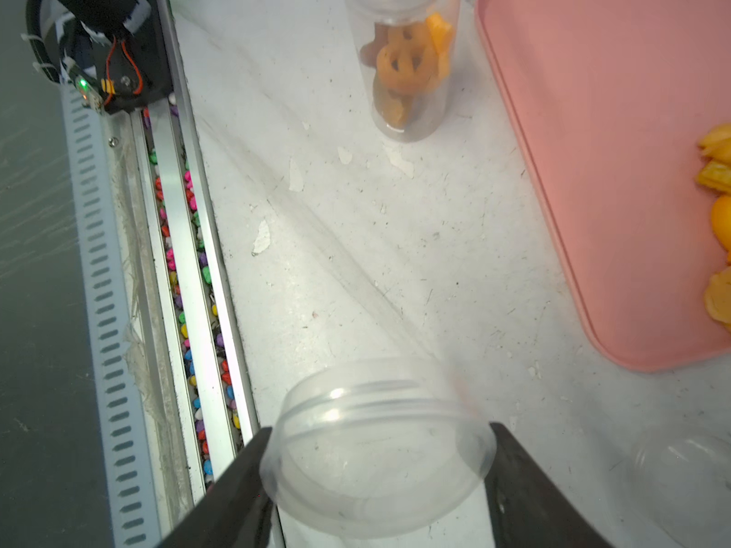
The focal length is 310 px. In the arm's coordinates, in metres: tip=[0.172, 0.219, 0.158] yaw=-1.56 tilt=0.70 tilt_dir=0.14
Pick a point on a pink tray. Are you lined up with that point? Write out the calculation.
Pink tray: pixel (618, 76)
Going straight down, the gripper lands at: (399, 385)
Offset right in the image ≈ 0.175 m
Offset up in the image ≈ 0.218 m
Image right, in the arm's axes = (cos(yaw), sin(yaw)) = (cos(-1.56), sin(-1.56)) = (0.011, -1.000)
Image up, in the arm's axes = (-sin(yaw), cos(yaw)) = (1.000, 0.011)
Move = offset right × image right + offset up × image up = 0.175 × (0.011, -1.000) + 0.218 × (1.000, 0.011) = (0.220, -0.173) m
New position = tip + move = (0.172, 0.219) + (0.220, -0.173) = (0.392, 0.046) m
Distance to move = √(0.220² + (-0.173)²) = 0.280 m
Lined up (within 0.02 m)? 0.280 ≥ 0.02, so no
